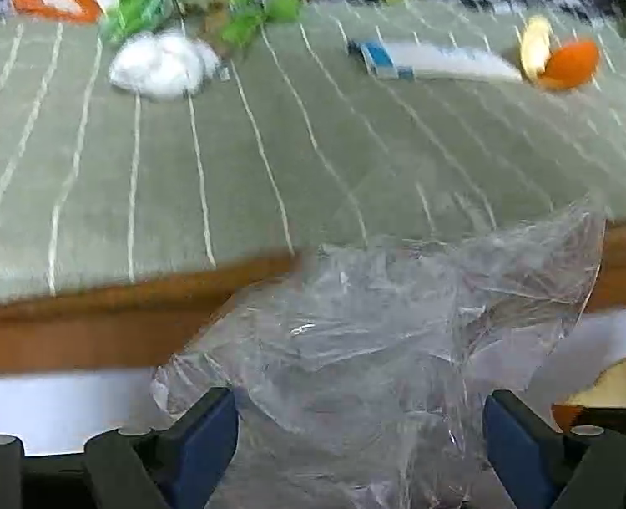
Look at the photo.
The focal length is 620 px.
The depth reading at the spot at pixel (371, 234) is 24 cm.
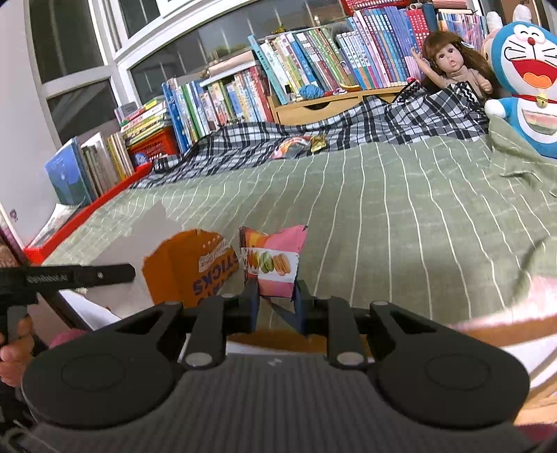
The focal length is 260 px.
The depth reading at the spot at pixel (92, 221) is 55 cm.
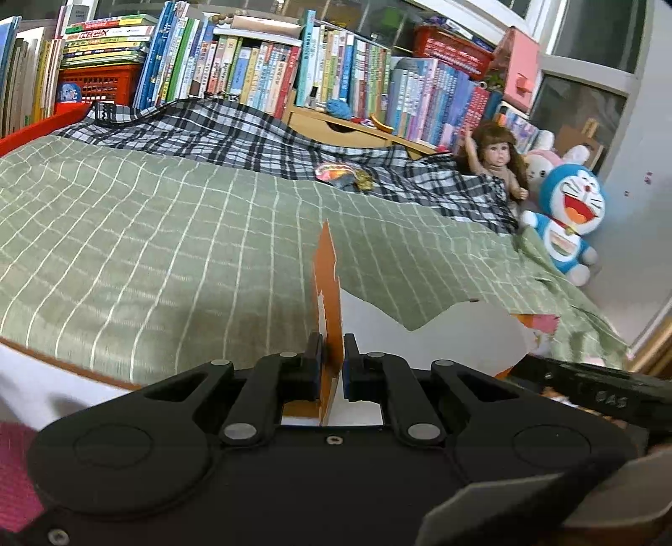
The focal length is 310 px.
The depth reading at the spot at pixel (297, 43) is 55 cm.
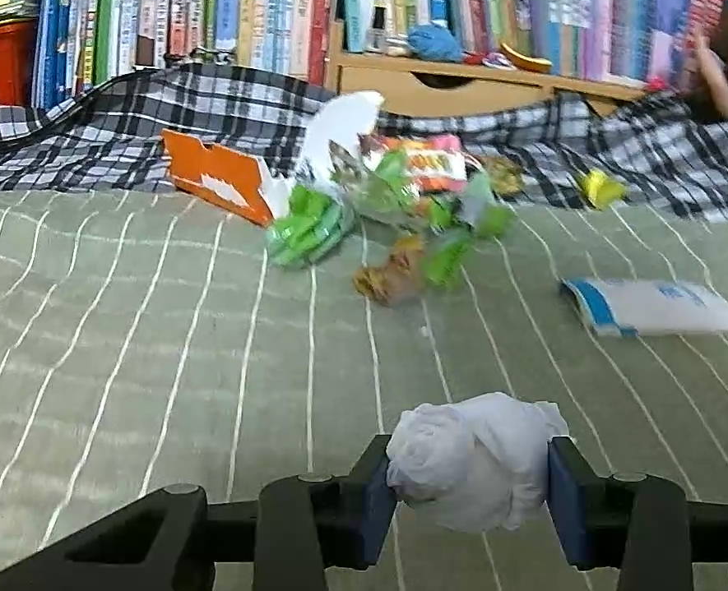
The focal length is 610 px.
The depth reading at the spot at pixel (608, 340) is 30 cm.
